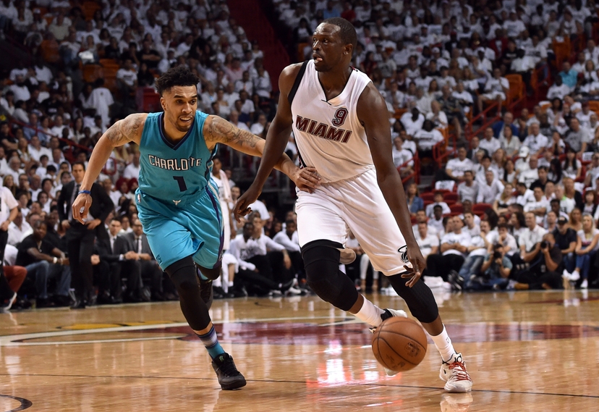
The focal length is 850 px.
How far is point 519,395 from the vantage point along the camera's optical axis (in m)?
4.50

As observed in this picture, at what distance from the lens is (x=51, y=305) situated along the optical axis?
12577 millimetres

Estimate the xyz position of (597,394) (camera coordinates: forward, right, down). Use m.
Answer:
(4.45, 1.57, 0.99)

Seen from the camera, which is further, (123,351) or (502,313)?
(502,313)

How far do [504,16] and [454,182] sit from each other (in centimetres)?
691

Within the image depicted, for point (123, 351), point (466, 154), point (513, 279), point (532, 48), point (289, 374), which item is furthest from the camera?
point (532, 48)

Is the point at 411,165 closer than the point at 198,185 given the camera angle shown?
No

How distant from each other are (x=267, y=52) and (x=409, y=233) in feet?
62.2

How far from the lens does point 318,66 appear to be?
5026mm

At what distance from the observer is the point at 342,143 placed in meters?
5.14

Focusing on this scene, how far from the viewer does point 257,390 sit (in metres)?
4.96

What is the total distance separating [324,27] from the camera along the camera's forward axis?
197 inches

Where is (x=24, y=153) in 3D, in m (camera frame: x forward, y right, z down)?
(15.68, -5.09, -0.97)

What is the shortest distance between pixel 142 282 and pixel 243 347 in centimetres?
686

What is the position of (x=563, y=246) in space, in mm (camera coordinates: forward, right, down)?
(14700, 4581, 704)

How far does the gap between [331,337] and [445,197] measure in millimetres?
10380

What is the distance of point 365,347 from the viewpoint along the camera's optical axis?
678 centimetres

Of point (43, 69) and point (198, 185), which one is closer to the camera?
point (198, 185)

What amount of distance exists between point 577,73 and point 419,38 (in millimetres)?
4073

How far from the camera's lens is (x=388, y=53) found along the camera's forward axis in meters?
21.8

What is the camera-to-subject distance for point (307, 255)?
199 inches

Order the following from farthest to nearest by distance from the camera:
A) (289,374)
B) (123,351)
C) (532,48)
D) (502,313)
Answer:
(532,48) > (502,313) > (123,351) > (289,374)

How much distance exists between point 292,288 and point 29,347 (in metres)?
8.00
